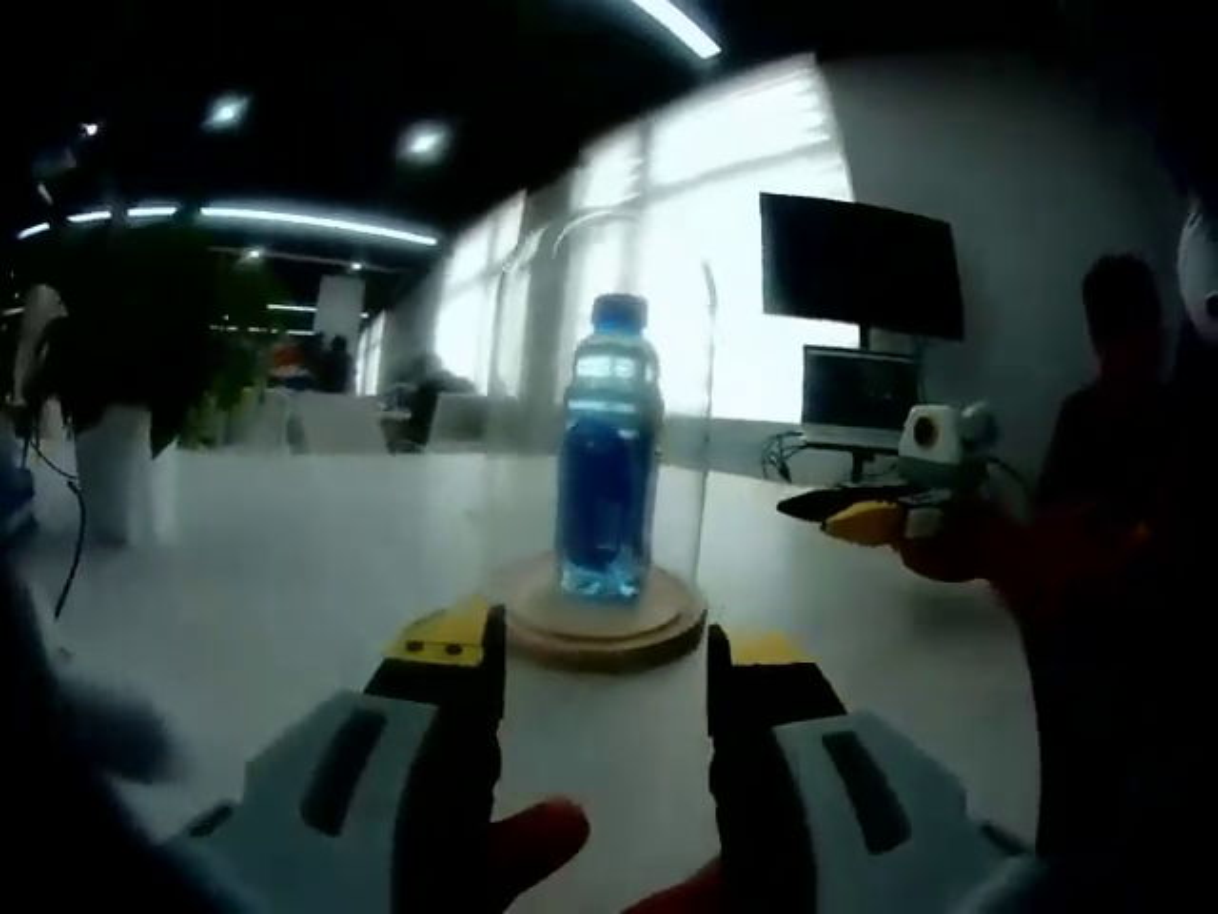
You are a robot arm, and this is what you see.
Of the two, the bottle and the dark monitor at (861, 265), the farther is the dark monitor.
The distance from the bottle at (611, 404) to the dark monitor at (861, 265) is 108.1 centimetres.
The span of the bottle from edge to edge is 6.1 centimetres.
The object referred to as the bottle is roughly 20.8 centimetres long.
